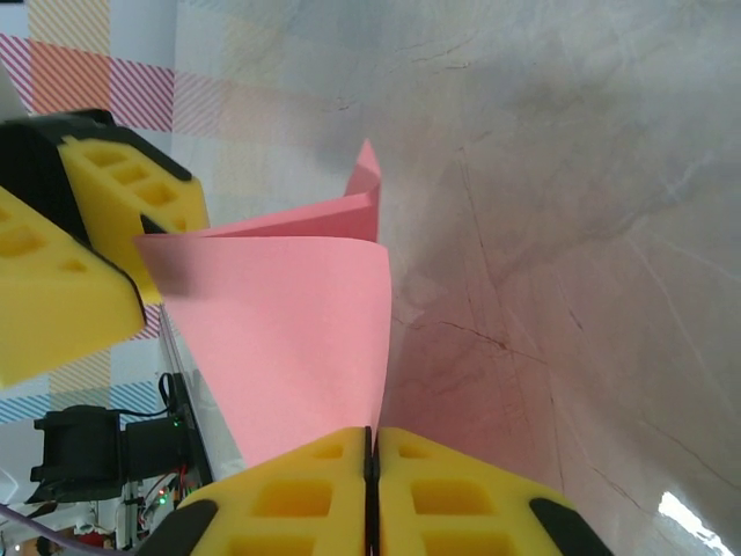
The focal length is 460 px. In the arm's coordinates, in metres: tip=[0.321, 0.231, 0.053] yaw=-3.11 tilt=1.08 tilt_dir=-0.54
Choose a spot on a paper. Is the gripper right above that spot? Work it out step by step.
Paper: at (279, 298)
Spot straight below the gripper: (520, 417)
Offset right in the picture ≈ -0.018 m
Offset up in the picture ≈ 0.032 m
Picture right, in the arm's axes = (cos(yaw), sin(yaw)) = (cos(-3.11), sin(-3.11)) = (-1.000, -0.032)
Picture up, in the arm's axes = (-sin(yaw), cos(yaw)) = (0.032, -1.000)
Move = offset right * picture right + offset up * picture up = -0.018 * (-1.000, -0.032) + 0.032 * (0.032, -1.000) = (0.019, -0.031) m
Goal = tip + move = (0.321, 0.231) + (0.019, -0.031) = (0.340, 0.200) m
Distance to move = sqrt(0.019^2 + (-0.031)^2) = 0.036 m
Lined up (within 0.02 m)? 0.036 >= 0.02, so no
